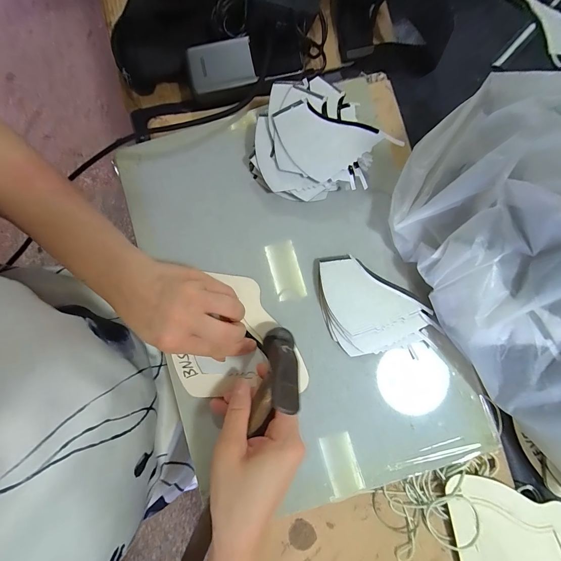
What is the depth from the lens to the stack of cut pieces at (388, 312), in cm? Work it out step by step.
Edges: (322, 312), (433, 312)
Actual size across the line of sight ≈ 10.8 cm
Apparent size = 433 - 322 = 111 px
Focal length ≈ 290 px
Distance = focal length * actual size / apparent size = 290 * 10.8 / 111 = 28.2 cm
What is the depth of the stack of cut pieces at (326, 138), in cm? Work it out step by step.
Edges: (268, 105), (367, 188)
Actual size across the line of sight ≈ 13.1 cm
Apparent size = sqrt((367 - 268)^2 + (188 - 105)^2) = 129 px
Distance = focal length * actual size / apparent size = 290 * 13.1 / 129 = 29.4 cm
